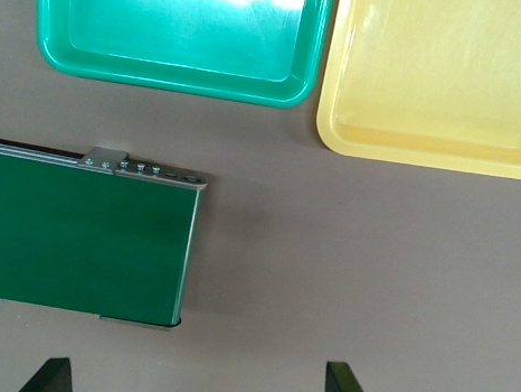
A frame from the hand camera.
Which way is the conveyor located at (26, 224) from the fingertips, left or right, and how far? (Unit: inches) Format: JSON Count right as positive. Answer: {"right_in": -7.0}
How far to go forward till I'm level with the yellow tray located at (451, 55)? (Unit: inches) Format: JSON Answer: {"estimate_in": 10.3}
Give the along-axis distance from the fingertip plane to the conveyor located at (26, 224). (Unit: inches) Format: JSON Answer: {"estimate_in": 9.5}
From the jaws, how far left or right is the yellow tray located at (451, 55)? (Unit: inches) Format: JSON Use signs: + is right. Answer: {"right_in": 8.7}
